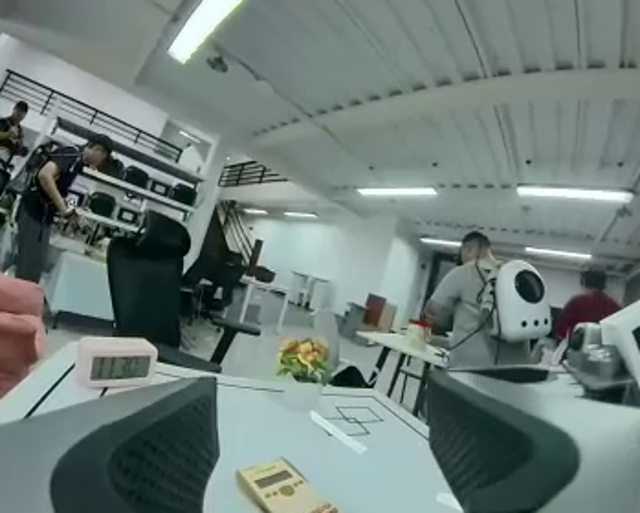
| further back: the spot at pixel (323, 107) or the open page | Open page not found. |
